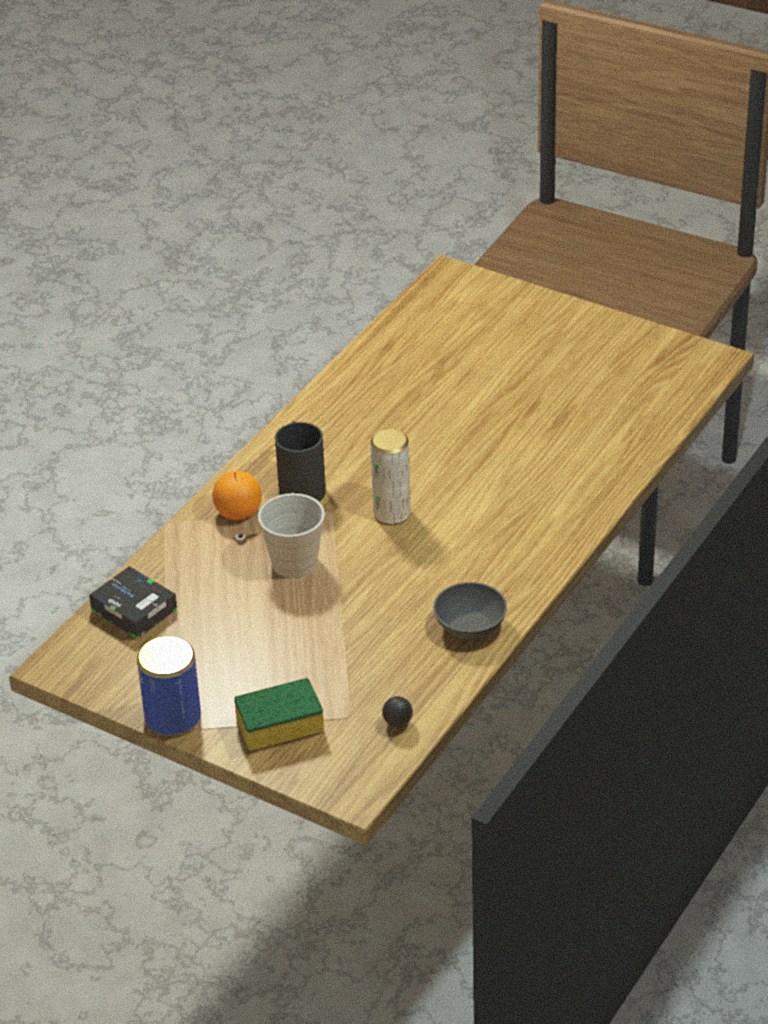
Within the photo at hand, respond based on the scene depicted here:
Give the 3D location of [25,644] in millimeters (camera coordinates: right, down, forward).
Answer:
(-617, 228, 4251)

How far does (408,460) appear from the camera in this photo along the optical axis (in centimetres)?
341.2

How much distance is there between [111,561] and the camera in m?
4.412

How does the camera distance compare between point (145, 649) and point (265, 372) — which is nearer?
point (145, 649)

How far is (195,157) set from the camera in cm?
544.2

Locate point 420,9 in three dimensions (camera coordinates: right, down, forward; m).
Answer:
(0.088, -1.205, 5.923)

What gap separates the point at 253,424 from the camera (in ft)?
15.433

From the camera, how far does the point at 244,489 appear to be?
344.3 cm

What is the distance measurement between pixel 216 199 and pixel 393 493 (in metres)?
2.025

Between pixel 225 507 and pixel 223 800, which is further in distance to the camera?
pixel 223 800

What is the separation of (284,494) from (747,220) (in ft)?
3.789

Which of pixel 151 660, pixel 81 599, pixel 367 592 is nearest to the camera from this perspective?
pixel 151 660

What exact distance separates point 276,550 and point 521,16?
285.5 cm

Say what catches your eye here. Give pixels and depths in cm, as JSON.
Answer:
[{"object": "cup", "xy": [292, 533], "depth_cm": 341.7}, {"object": "sponge", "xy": [279, 713], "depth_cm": 312.9}]

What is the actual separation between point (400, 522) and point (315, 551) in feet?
0.523

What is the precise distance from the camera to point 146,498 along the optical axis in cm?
454.4

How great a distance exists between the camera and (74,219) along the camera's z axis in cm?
526.6

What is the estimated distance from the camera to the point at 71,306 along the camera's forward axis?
197.62 inches
